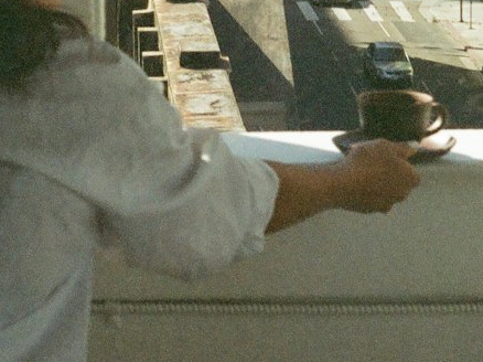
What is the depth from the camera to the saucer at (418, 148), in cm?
235.2
